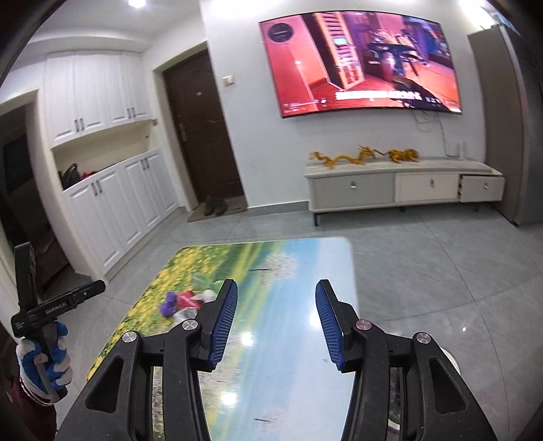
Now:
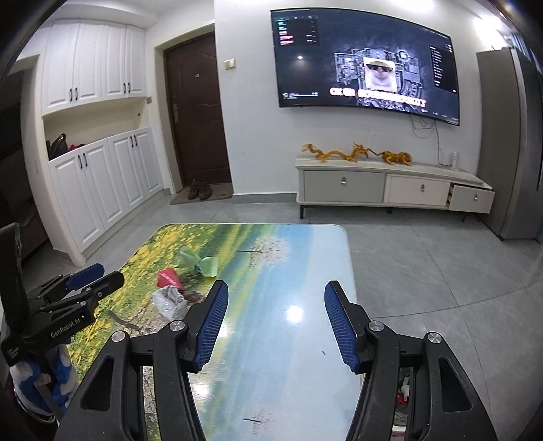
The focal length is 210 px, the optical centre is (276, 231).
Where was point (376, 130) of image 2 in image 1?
[380, 130]
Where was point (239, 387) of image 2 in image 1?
[251, 393]
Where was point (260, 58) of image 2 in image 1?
[257, 72]
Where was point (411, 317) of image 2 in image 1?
[427, 315]
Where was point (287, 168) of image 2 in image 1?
[297, 177]
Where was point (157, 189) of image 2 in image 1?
[173, 208]
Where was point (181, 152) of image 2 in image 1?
[193, 170]
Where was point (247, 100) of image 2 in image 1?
[250, 114]
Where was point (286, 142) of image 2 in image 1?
[294, 152]
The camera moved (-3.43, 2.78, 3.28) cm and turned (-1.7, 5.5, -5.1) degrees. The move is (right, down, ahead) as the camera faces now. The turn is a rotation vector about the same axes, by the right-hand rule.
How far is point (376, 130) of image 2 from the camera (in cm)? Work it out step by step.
Match in image 1: (380, 130)
Lens distortion: too large to triangulate
Depth ≈ 136.0 cm
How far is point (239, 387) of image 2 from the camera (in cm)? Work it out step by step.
Match in image 1: (251, 393)
Lens distortion: too large to triangulate
Depth ≈ 21.8 cm
